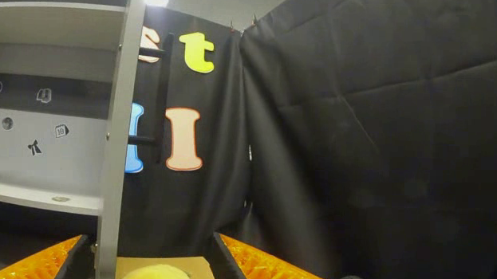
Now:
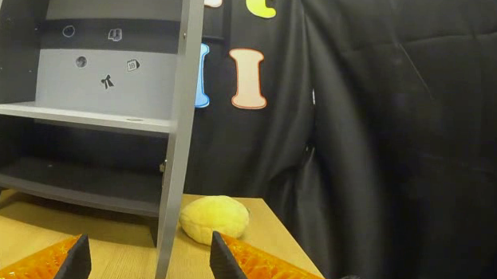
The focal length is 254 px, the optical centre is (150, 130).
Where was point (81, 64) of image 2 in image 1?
[7, 126]
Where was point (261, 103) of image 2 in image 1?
[196, 164]
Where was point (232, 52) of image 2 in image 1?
[167, 111]
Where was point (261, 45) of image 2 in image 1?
[197, 103]
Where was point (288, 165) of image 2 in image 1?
[226, 222]
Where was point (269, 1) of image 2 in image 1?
[208, 54]
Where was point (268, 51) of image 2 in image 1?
[204, 109]
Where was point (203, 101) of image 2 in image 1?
[136, 166]
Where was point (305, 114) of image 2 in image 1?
[241, 173]
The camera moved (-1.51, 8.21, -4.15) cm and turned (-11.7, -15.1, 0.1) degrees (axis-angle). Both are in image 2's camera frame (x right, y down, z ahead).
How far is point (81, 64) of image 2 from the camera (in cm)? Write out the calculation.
Match in image 1: (7, 126)
Lens distortion: too large to triangulate
Estimated depth: about 78.9 cm
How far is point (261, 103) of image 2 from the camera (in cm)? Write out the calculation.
Match in image 1: (196, 164)
Lens distortion: too large to triangulate
Estimated depth: about 104.7 cm
